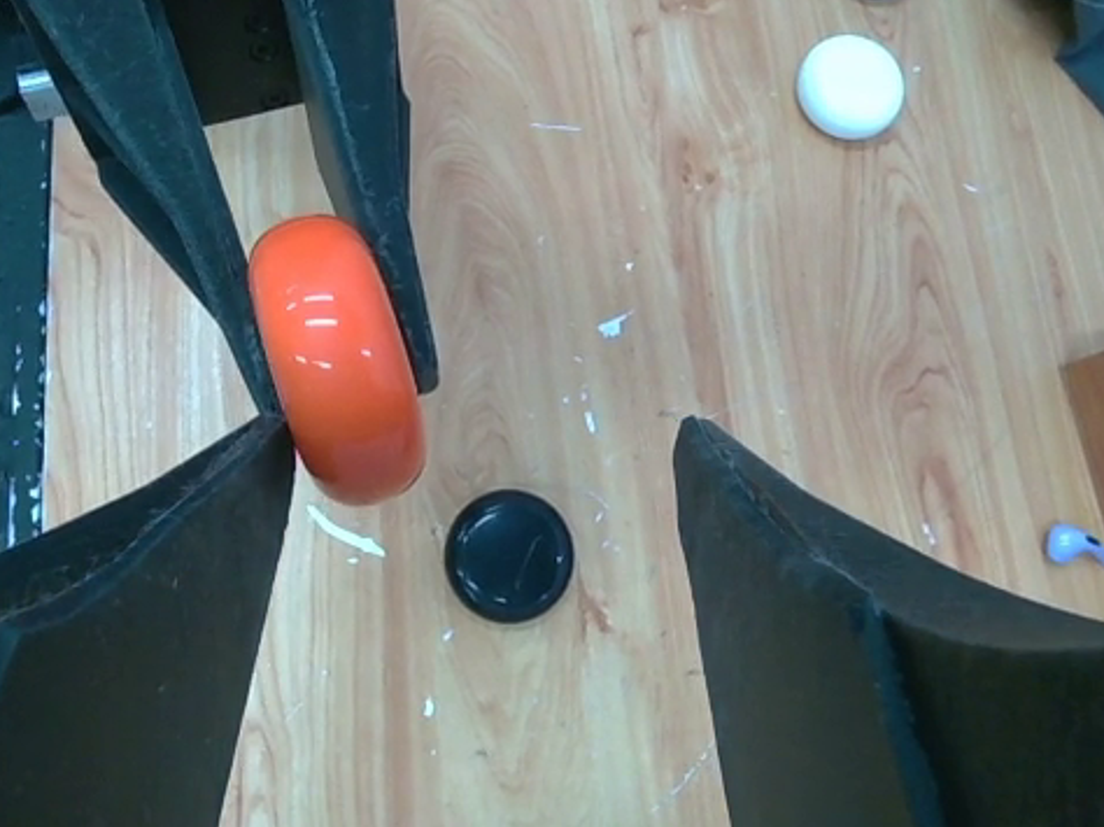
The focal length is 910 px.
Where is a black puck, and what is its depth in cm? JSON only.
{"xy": [511, 555], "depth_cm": 33.6}
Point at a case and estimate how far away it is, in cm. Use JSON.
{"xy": [338, 355], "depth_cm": 13.3}
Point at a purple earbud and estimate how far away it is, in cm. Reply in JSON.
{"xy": [1079, 543], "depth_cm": 37.6}
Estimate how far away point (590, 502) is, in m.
0.364
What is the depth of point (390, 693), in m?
0.335
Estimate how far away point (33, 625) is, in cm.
7.0
